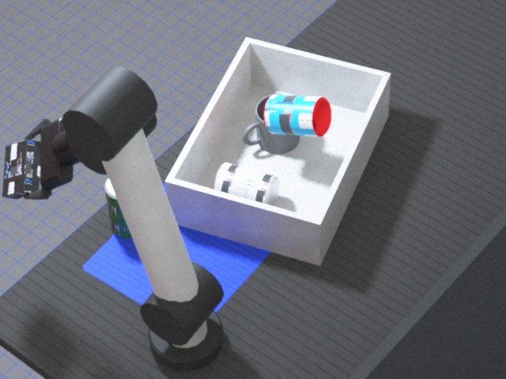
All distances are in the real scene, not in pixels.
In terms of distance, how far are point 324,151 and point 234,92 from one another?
213 mm

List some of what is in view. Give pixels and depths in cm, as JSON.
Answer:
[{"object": "can", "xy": [297, 115], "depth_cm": 275.1}]

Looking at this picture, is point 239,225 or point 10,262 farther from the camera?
point 10,262

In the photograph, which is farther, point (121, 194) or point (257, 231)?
point (257, 231)

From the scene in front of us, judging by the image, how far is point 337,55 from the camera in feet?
10.118

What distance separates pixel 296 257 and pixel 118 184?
527mm

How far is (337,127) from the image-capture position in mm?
2948

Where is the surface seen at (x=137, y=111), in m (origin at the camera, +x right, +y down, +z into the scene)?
(-0.174, -0.117, 2.238)

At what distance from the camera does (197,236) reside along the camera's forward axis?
109.66 inches

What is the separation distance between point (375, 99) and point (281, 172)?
9.06 inches

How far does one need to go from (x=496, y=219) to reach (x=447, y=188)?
0.392 metres

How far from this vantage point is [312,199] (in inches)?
111.43

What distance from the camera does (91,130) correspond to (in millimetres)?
2222

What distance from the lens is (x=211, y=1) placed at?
4.493 m

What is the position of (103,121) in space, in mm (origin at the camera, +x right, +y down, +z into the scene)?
(-221, -101, 2200)

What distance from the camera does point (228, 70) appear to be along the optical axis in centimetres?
289.7

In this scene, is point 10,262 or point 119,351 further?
point 10,262

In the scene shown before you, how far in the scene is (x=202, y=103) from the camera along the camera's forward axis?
4219 mm
